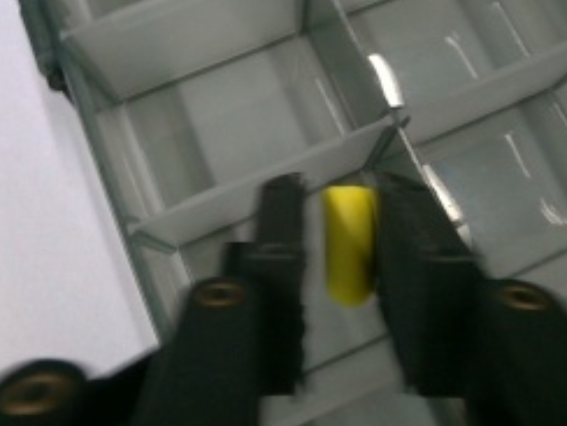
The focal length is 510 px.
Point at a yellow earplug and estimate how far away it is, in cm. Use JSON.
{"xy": [352, 243], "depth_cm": 9.1}
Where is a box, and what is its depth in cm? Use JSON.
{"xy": [542, 117], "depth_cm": 15.5}
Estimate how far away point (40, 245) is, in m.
0.147
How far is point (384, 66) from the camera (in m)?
0.159
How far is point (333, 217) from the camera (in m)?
0.092
